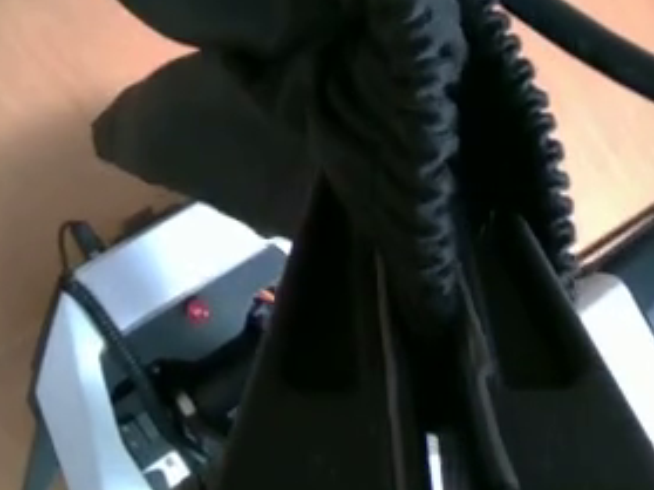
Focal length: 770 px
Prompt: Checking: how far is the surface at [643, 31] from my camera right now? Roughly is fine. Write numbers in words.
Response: one hundred forty-five centimetres

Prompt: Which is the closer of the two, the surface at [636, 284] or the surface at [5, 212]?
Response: the surface at [636, 284]

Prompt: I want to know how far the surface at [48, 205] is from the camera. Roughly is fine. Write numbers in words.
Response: one hundred sixteen centimetres

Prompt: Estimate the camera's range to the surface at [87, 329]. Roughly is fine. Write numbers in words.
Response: ninety-four centimetres

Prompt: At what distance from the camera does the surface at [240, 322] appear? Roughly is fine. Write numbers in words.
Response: one hundred one centimetres

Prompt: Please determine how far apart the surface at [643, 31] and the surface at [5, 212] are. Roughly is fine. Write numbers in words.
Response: one hundred nineteen centimetres

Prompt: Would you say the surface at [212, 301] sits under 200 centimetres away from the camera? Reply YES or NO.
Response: YES

